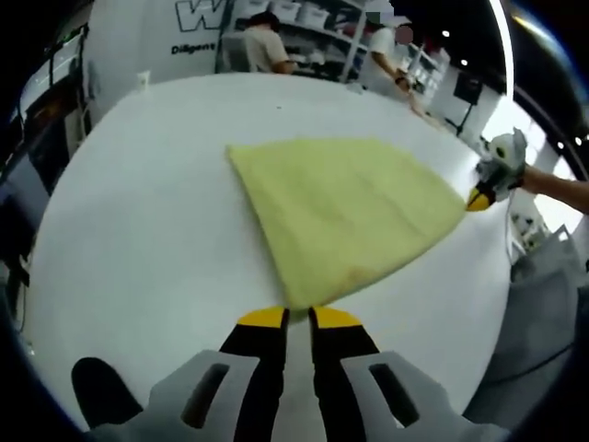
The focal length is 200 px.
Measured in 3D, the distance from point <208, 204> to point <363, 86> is 1.661 meters.
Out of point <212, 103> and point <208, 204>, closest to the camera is point <208, 204>.
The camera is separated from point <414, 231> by 0.213 meters.
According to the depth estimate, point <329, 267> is 0.158 meters from the camera.
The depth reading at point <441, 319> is 0.145 meters.
